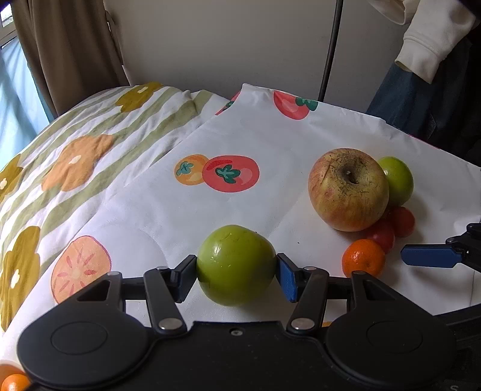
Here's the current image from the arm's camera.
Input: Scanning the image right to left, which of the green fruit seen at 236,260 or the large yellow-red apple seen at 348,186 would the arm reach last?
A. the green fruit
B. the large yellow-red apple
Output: A
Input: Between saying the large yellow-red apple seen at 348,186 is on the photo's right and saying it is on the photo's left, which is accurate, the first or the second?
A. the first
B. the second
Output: A
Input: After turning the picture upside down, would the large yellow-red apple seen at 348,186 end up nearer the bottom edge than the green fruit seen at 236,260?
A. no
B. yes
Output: B
